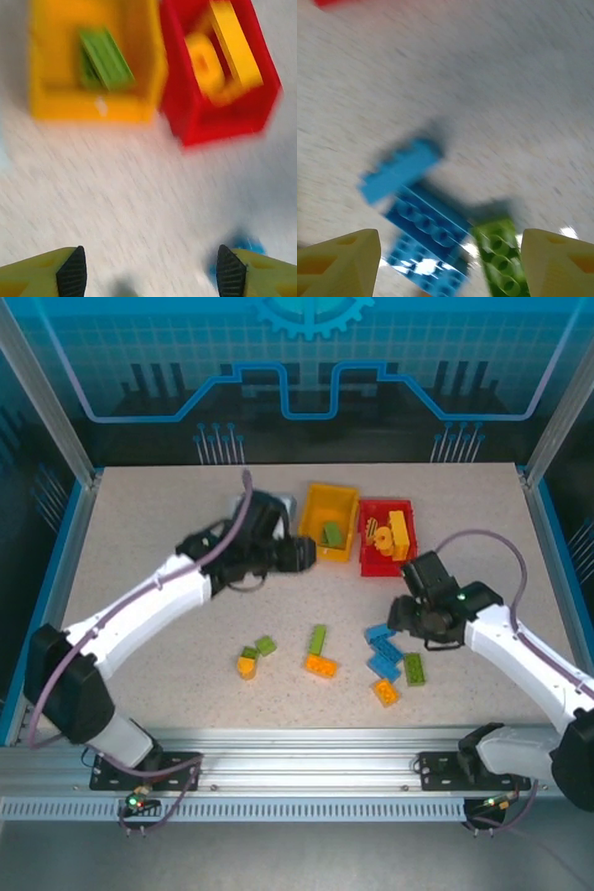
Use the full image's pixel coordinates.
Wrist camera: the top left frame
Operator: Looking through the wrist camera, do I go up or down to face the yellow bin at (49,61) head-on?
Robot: Up
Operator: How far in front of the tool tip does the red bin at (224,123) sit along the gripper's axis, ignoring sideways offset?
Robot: 25.1 centimeters
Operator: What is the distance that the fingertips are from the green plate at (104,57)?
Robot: 26.0 centimeters
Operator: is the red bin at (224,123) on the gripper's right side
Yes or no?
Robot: Yes
